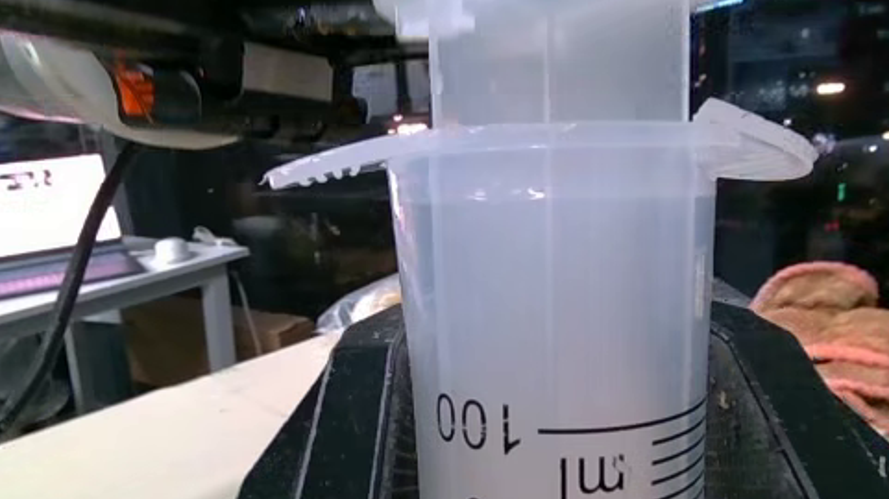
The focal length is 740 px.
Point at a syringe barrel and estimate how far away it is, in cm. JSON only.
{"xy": [555, 250], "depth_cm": 6.7}
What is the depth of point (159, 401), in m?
0.659
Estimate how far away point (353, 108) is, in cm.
13.6
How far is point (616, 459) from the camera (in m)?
0.070
